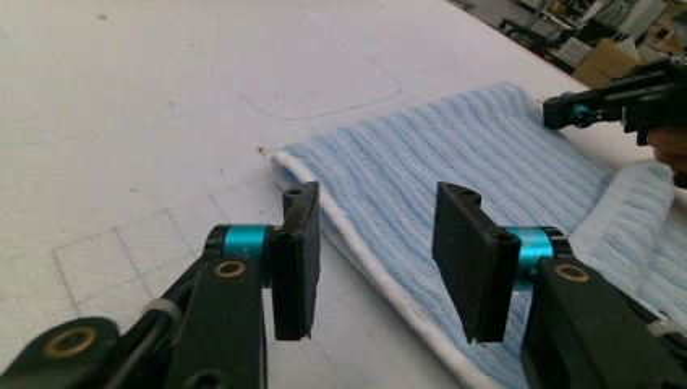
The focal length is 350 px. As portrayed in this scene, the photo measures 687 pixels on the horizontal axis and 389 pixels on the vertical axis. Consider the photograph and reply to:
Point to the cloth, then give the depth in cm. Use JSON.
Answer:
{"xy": [501, 132], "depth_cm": 29.0}

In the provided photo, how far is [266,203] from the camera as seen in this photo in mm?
168

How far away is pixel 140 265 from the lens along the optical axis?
129 mm

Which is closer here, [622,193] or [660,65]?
[622,193]

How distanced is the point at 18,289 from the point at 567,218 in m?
0.287

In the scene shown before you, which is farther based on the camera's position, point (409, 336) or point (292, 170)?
point (292, 170)

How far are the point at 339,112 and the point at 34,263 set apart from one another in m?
0.180

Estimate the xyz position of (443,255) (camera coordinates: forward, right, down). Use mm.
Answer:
(99, 28, 17)

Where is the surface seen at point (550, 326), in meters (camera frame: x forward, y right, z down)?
(0.063, 0.037, 0.024)

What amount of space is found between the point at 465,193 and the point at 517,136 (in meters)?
0.230

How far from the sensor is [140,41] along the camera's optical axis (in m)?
0.227

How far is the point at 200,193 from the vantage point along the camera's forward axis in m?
0.160

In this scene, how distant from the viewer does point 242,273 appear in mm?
66

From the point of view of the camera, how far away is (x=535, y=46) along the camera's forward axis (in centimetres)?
317.9

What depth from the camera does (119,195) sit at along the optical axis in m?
0.146

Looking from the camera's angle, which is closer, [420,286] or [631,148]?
[420,286]

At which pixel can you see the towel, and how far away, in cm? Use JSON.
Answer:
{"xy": [452, 153], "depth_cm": 24.5}

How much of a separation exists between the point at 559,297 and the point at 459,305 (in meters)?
0.028

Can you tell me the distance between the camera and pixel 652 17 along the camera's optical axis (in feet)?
9.665
